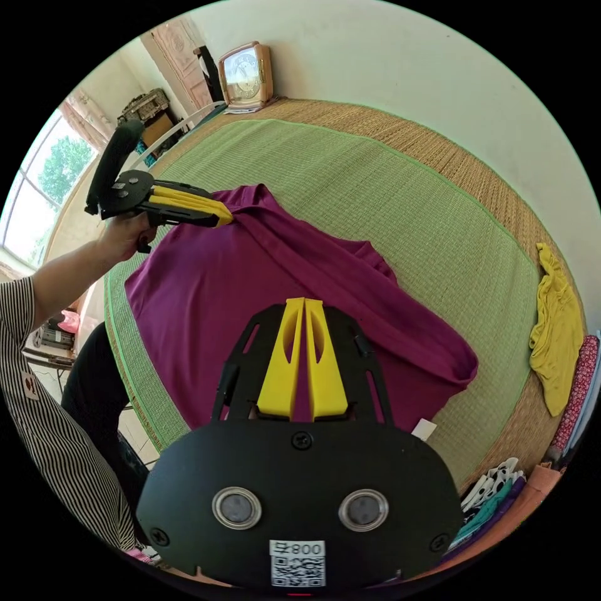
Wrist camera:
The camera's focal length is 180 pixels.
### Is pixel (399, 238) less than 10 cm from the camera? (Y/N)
N

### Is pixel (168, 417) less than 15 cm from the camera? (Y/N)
N

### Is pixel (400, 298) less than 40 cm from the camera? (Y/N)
Y

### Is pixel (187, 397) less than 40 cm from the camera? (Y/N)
Y

